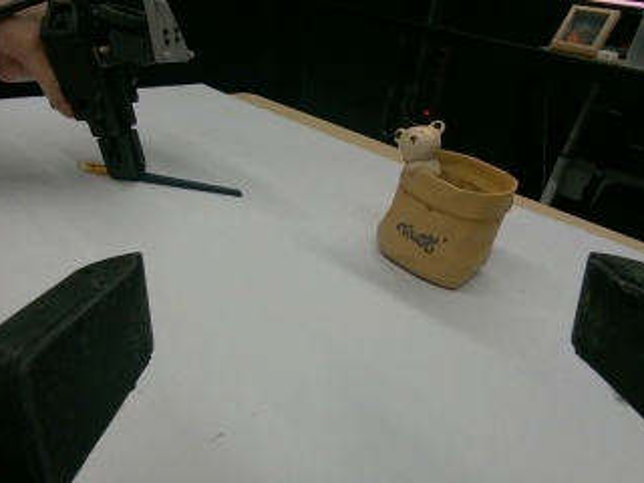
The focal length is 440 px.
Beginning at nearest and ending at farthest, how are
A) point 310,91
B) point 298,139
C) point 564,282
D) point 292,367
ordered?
point 292,367 < point 564,282 < point 298,139 < point 310,91

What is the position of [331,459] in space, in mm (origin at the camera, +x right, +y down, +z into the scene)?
(4, 96, 192)

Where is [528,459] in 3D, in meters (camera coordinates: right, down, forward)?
(0.097, 0.102, 0.203)

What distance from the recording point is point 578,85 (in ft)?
5.144

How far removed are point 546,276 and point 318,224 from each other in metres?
0.186

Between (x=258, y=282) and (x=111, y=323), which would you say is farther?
(x=258, y=282)

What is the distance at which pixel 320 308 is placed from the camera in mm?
277

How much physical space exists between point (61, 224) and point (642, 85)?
104.3 centimetres

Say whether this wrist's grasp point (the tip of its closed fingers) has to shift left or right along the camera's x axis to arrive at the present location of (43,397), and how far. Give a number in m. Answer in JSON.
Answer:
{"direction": "left", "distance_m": 0.045}

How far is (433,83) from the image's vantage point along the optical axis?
77.81 inches

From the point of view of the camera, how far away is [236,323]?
0.257 metres

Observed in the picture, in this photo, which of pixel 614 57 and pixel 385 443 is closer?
pixel 385 443

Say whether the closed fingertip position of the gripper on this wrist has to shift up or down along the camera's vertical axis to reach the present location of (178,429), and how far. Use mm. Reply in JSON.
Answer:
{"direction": "down", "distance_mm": 77}

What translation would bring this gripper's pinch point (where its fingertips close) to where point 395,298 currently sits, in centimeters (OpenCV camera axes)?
(4.1, 3.2, 18.4)

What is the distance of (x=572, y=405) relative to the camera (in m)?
0.235

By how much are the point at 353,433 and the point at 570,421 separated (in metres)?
0.116

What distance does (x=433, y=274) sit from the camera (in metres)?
0.307

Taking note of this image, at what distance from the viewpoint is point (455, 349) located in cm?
26.2

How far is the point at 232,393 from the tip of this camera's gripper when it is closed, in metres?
0.134

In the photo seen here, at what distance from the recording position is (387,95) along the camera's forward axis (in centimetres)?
162.8

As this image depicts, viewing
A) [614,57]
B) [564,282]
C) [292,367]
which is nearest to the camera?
[292,367]

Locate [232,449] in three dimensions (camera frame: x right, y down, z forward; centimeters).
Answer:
(-3.9, 9.0, 18.9)

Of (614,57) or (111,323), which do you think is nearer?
(111,323)

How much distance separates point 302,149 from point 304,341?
314 mm

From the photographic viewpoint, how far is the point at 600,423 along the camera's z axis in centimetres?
22.7

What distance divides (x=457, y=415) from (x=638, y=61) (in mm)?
1212

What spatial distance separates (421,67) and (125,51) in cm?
182.1
